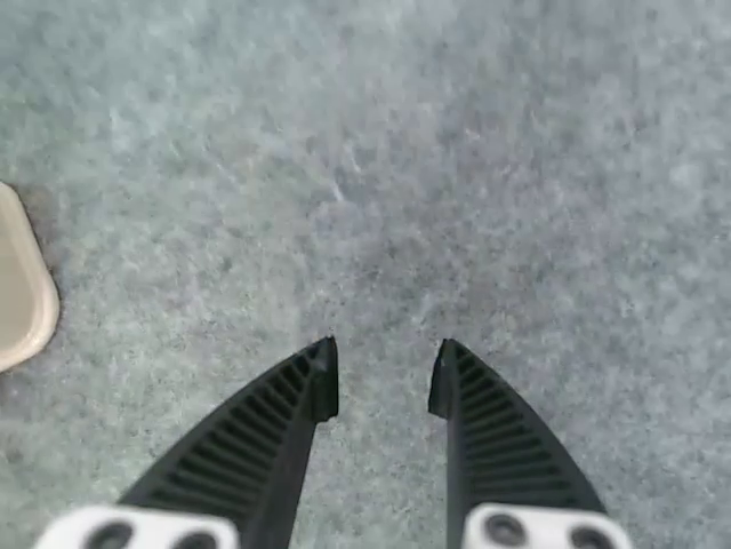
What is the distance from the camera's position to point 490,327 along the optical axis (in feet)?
0.544

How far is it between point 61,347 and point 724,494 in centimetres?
22.8

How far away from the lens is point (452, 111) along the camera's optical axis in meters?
0.170

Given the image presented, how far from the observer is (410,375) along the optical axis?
0.558 feet

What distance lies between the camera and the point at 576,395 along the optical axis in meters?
0.160

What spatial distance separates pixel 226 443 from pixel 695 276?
14.0 cm

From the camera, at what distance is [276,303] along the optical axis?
0.592ft

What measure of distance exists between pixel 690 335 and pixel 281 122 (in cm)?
14.6

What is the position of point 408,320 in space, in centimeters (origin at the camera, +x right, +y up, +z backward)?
(1.6, -1.7, -17.1)

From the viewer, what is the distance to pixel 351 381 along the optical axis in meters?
0.174

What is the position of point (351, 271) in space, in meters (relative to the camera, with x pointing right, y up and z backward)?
(-0.003, 0.000, -0.175)

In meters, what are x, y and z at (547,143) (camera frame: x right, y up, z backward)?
(0.059, 0.040, -0.164)

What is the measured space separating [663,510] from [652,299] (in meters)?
0.063

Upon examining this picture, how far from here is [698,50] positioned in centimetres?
15.5

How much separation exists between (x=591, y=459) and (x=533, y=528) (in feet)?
0.326

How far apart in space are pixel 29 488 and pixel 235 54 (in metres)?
0.181

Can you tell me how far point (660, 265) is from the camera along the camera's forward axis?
156mm

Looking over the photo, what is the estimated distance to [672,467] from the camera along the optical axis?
0.154 m
